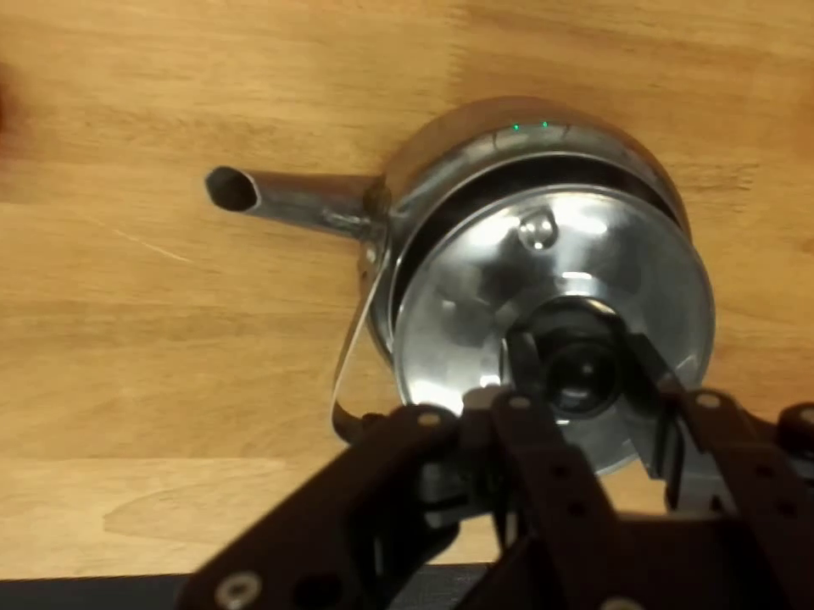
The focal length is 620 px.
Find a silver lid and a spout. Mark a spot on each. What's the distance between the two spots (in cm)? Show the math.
Silver lid: at (567, 240), depth ≈ 16.7 cm
Spout: at (315, 202), depth ≈ 23.1 cm
Offset in the image plane ≈ 8.7 cm
Depth offset = 23.1 - 16.7 = 6.4 cm
Total distance = √(offset in the image plane² + depth offset²) = √(8.7² + 6.4²) = 10.8 cm
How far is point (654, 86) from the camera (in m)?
0.241
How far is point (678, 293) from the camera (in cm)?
17.8
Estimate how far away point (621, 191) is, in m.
0.166
